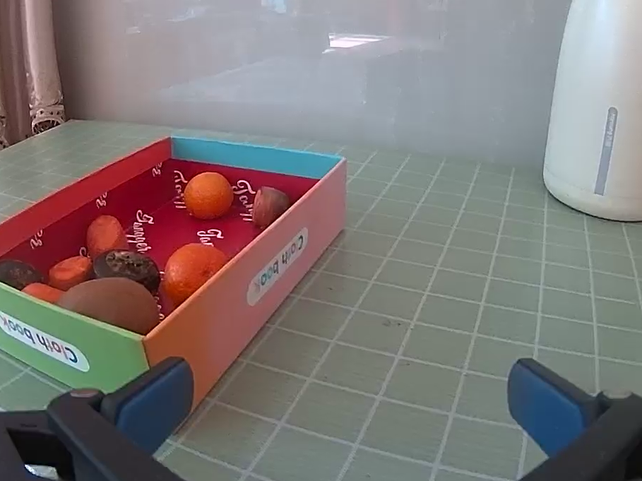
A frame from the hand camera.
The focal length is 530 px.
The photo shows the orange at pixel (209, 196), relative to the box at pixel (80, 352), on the right.
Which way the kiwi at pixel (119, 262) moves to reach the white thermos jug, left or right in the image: right.
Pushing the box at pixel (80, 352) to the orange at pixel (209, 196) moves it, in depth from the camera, farther
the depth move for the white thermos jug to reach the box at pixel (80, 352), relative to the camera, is closer
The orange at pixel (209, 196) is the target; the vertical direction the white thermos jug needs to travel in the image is down.
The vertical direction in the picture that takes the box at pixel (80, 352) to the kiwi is up.
